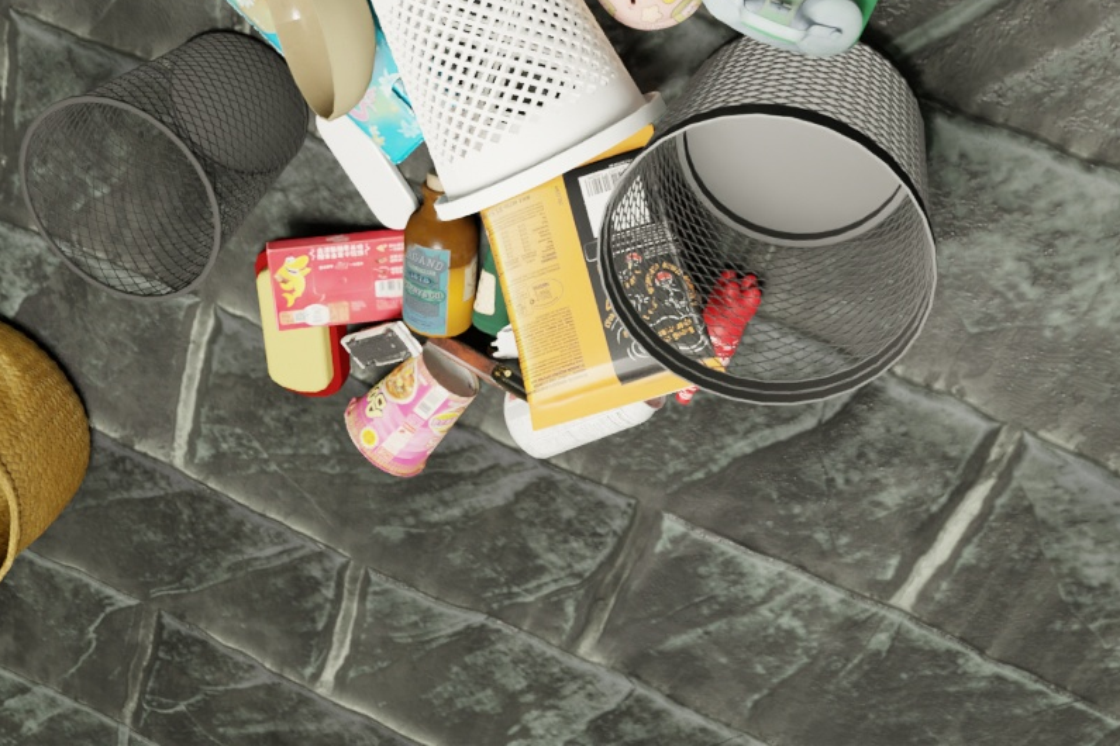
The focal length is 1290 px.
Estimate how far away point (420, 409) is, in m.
1.204
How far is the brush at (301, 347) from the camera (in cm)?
128.3
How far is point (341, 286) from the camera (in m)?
1.205
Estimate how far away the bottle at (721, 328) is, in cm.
113.0
